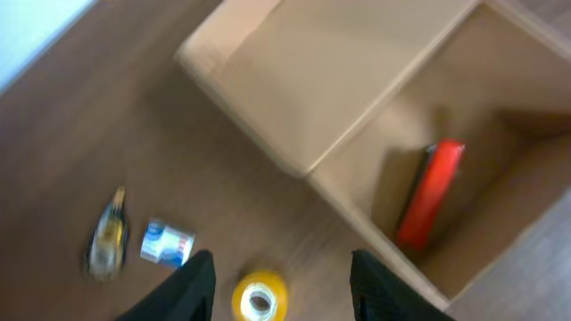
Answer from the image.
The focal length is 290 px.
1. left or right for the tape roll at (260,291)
left
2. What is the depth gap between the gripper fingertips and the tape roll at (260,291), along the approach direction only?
13.3cm
